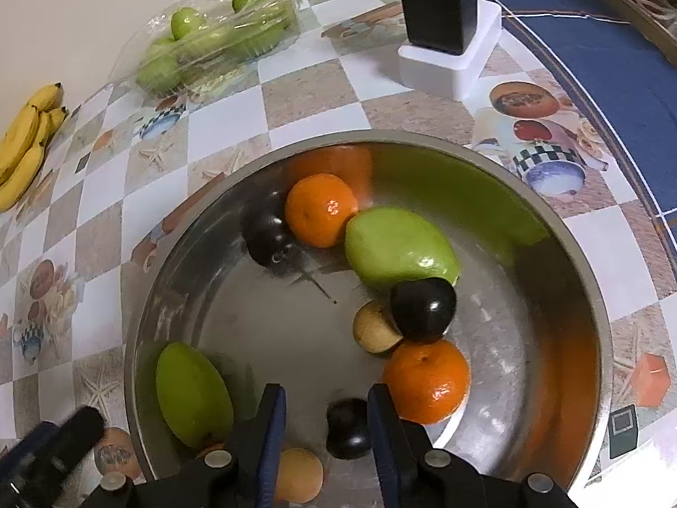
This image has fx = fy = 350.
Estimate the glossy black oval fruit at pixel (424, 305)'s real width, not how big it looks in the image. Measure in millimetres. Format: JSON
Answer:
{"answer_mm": 25}
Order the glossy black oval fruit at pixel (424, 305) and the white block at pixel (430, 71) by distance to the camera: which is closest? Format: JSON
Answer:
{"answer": "glossy black oval fruit"}
